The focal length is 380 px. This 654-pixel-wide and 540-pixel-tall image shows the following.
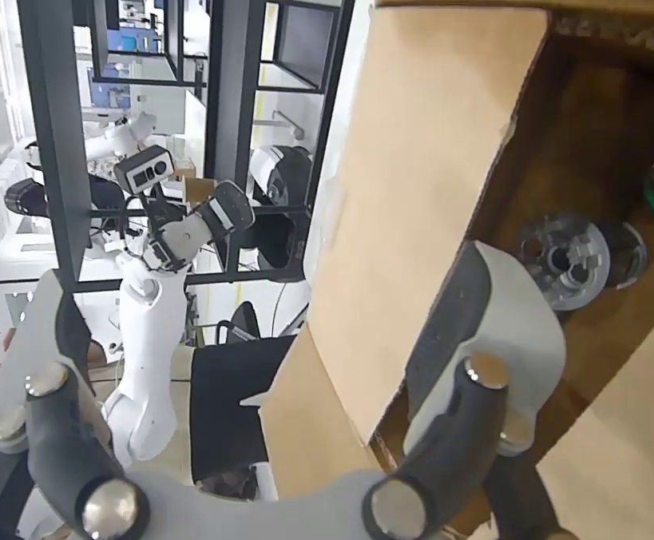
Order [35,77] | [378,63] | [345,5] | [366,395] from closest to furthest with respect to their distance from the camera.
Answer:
[378,63] < [366,395] < [35,77] < [345,5]

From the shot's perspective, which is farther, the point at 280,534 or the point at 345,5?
the point at 345,5

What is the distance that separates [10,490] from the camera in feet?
0.220

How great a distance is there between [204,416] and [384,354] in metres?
0.856

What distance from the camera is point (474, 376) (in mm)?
78

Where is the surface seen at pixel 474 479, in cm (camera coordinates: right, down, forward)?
(2.4, 3.5, 7.0)

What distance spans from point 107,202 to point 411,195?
1466 millimetres

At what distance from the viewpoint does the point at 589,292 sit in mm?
217

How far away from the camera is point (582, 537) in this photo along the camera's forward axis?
0.136 m

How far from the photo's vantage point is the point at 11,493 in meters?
0.067

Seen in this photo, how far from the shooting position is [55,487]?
60 millimetres

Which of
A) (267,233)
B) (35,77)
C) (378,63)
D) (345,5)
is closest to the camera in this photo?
(378,63)

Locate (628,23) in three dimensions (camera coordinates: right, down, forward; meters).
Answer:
(0.083, -0.067, 0.103)

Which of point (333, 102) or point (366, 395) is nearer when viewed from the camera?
point (366, 395)

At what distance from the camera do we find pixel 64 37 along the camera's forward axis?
1.941 ft

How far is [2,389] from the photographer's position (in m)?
0.075

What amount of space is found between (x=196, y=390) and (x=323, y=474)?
0.753 meters

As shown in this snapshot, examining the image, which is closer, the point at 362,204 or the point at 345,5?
the point at 362,204

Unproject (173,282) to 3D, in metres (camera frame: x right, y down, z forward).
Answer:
(-0.220, 0.025, 0.538)

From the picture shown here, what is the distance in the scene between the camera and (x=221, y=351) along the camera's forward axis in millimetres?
1008

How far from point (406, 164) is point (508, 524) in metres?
0.137

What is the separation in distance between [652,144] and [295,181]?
130.7 cm

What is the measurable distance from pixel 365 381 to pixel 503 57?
0.183 meters
